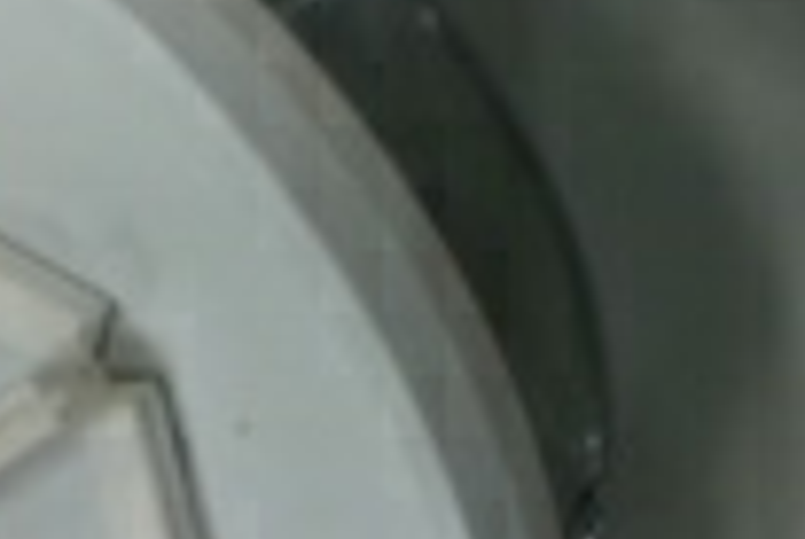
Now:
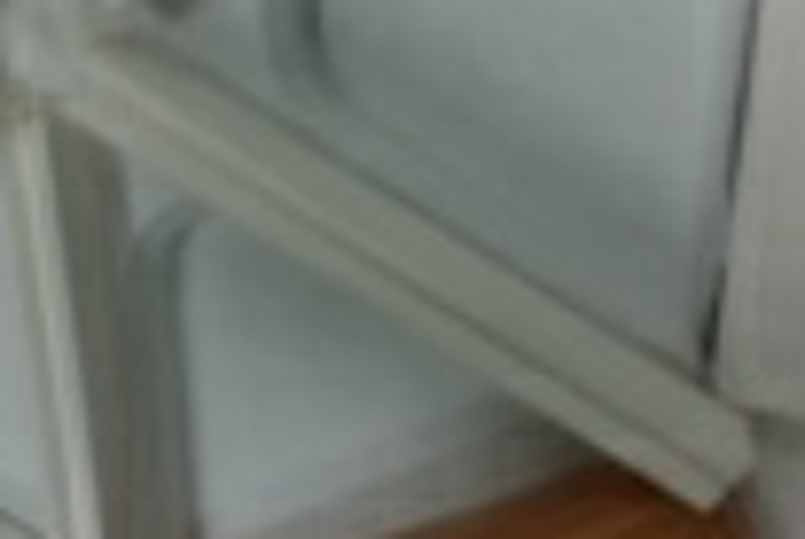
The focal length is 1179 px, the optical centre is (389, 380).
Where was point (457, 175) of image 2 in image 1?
out of view
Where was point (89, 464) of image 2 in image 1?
out of view
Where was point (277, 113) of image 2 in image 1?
out of view
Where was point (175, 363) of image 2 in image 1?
out of view
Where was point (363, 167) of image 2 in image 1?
out of view
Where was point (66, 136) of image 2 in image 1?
out of view
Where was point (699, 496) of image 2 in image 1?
out of view
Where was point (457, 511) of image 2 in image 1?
out of view
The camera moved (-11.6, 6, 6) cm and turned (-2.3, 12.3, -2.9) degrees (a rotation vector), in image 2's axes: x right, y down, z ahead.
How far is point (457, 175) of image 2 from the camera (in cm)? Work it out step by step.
Same point in image 1: out of view, so can't triangulate
Depth by eye ~ 13.5 cm
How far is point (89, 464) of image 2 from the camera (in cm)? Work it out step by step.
Same point in image 1: out of view, so can't triangulate
Depth by eye ~ 14.4 cm
